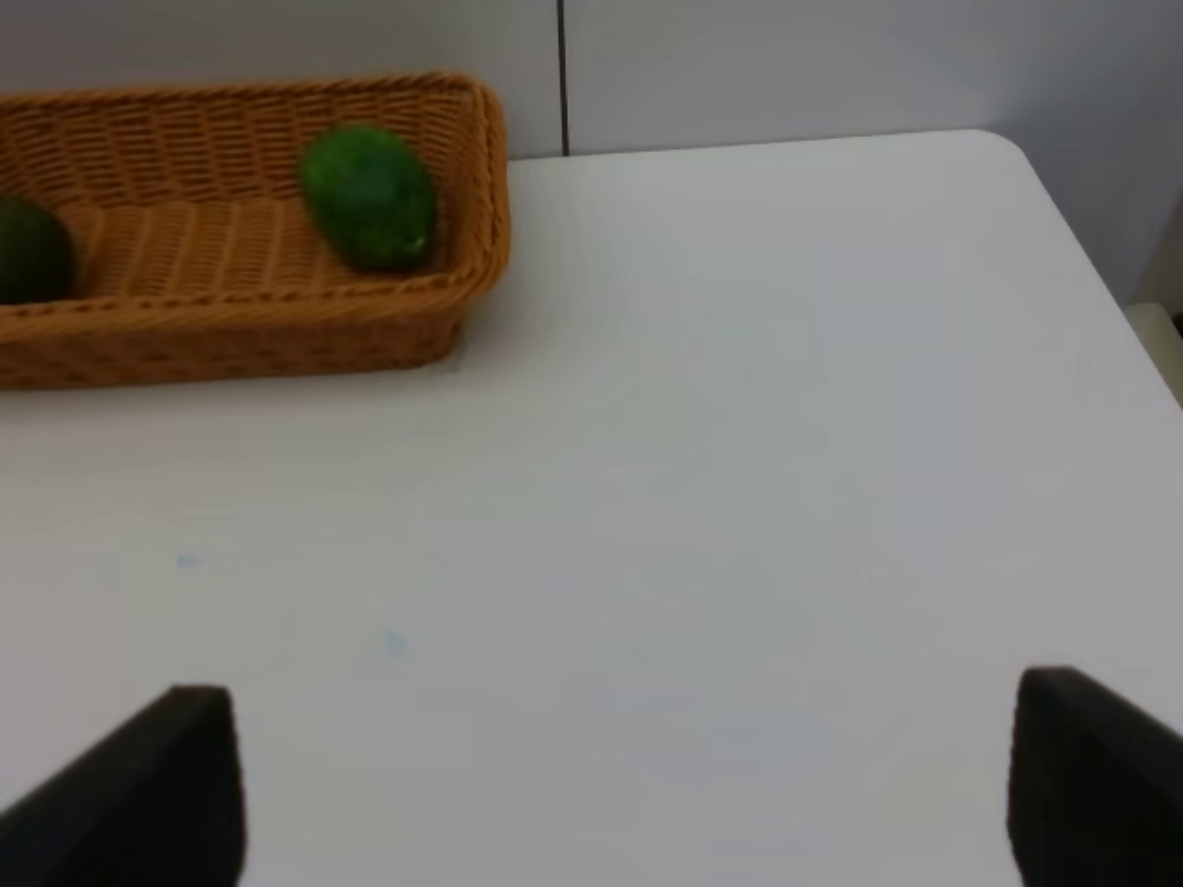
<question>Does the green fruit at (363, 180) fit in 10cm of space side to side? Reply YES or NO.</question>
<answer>YES</answer>
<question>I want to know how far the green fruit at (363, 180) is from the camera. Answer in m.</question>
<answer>0.559m</answer>
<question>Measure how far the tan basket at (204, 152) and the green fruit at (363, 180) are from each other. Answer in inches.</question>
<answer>4.9in</answer>
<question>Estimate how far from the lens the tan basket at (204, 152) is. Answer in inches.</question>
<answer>24.6in</answer>
